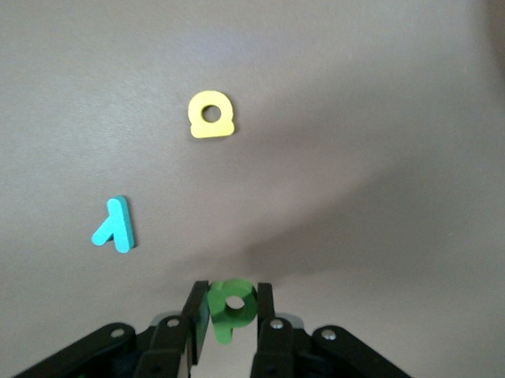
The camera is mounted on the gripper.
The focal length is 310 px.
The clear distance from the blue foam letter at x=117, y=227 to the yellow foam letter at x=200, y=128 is 0.057 metres.
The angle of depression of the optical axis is 78°.
